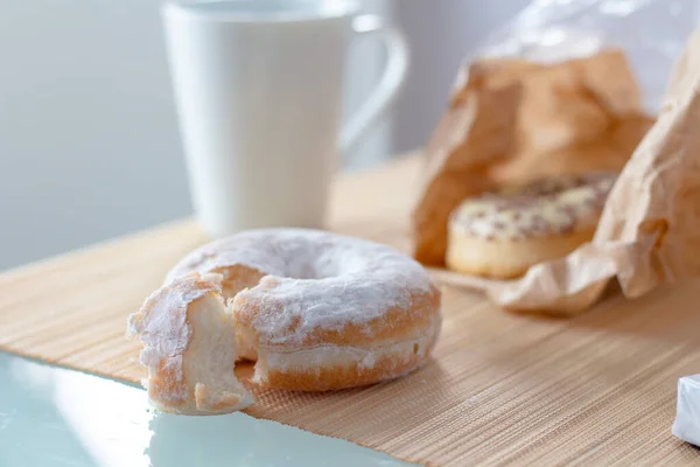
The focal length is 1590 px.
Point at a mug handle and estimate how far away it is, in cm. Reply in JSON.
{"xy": [384, 83], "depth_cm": 74.9}
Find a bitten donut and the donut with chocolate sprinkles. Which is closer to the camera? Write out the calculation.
Bitten donut: at (286, 318), depth ≈ 52.9 cm
Donut with chocolate sprinkles: at (525, 224), depth ≈ 65.6 cm
Depths: 52.9 < 65.6
Closer to the camera: bitten donut
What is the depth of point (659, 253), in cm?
60.8
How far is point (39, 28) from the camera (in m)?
0.866
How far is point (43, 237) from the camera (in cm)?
89.6
